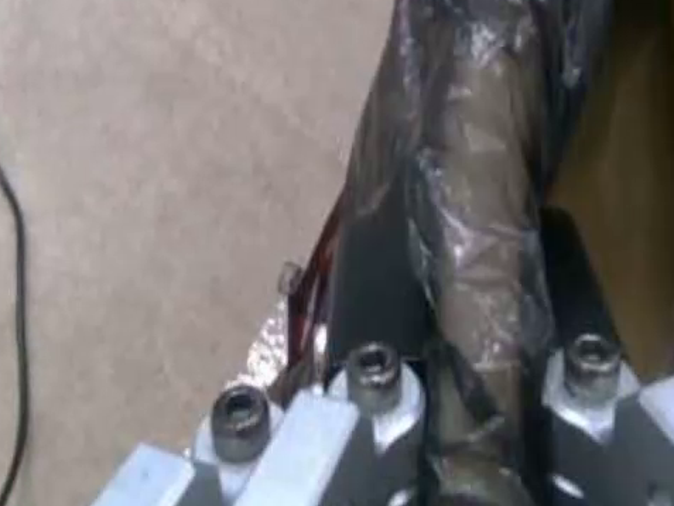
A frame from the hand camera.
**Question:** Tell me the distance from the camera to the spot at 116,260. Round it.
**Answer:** 0.61 m.

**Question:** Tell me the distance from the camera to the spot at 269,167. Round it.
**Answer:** 0.63 m.

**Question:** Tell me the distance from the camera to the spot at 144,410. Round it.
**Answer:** 0.55 m.

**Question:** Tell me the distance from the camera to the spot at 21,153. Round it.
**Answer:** 0.67 m.

